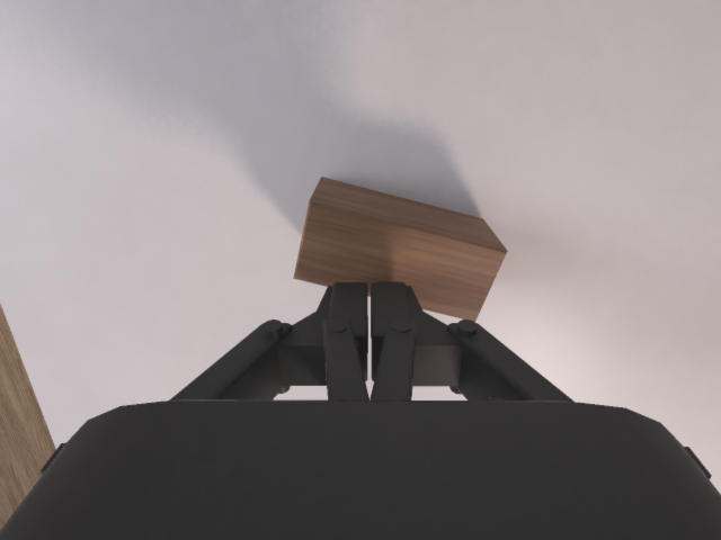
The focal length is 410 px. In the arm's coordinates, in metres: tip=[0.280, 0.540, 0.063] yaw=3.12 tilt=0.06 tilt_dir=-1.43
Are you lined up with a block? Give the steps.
Block: at (399, 248)
Spot straight below the gripper: (369, 291)
Gap right in the picture ≈ 0.009 m
Gap up in the picture ≈ 0.014 m
Picture right, in the arm's axes = (cos(yaw), sin(yaw)) = (cos(3.12), sin(3.12)) = (-1.000, 0.022)
Picture up, in the arm's axes = (-sin(yaw), cos(yaw)) = (-0.022, -1.000)
Move = gap right × picture right + gap up × picture up = 0.009 × (-1.000, 0.022) + 0.014 × (-0.022, -1.000) = (-0.009, -0.014) m
New position = tip + move = (0.280, 0.540) + (-0.009, -0.014) = (0.271, 0.526) m
Distance to move = √((-0.009)² + (-0.014)²) = 0.017 m
Lined up (within 0.02 m)? 0.017 < 0.02, so yes
